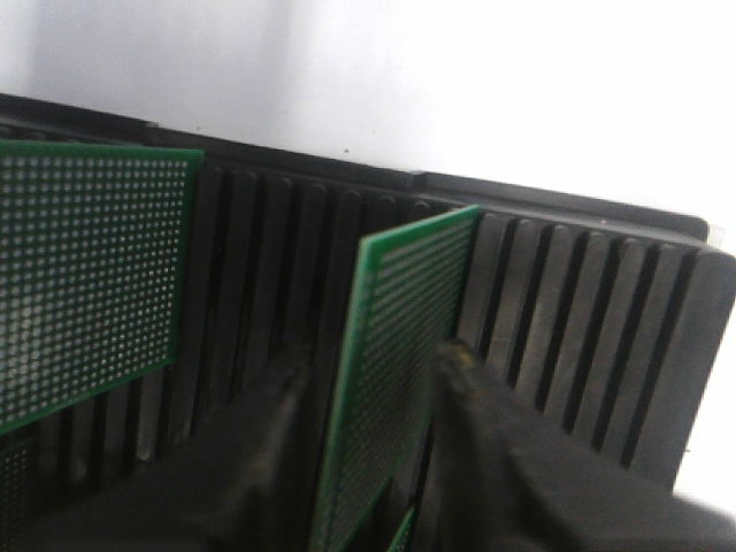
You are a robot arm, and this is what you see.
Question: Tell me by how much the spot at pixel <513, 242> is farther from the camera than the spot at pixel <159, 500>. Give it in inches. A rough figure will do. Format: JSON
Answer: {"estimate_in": 3}

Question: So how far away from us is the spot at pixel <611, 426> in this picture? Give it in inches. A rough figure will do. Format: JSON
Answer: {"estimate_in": 6}

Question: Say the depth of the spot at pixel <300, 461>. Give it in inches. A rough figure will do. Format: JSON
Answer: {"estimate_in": 4}

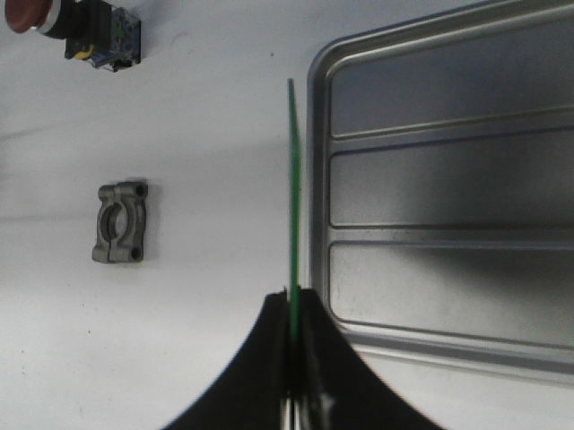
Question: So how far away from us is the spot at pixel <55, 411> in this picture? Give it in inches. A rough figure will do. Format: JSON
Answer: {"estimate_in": 13}

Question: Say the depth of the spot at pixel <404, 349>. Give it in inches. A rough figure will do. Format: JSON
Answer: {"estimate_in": 8}

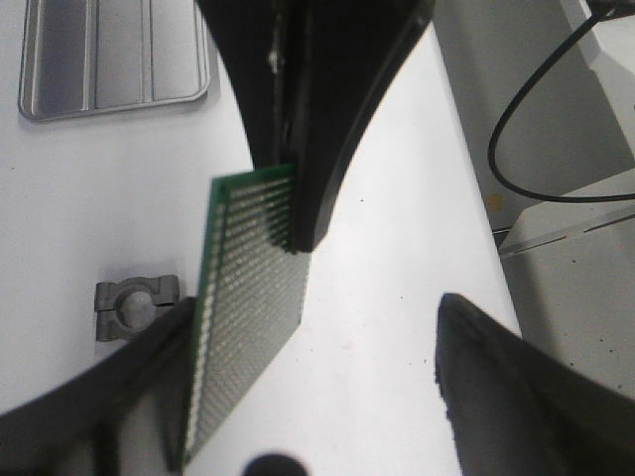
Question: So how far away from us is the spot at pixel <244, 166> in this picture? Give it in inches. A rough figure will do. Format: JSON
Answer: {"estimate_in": 14}

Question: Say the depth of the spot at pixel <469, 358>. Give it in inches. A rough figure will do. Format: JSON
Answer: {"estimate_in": 4}

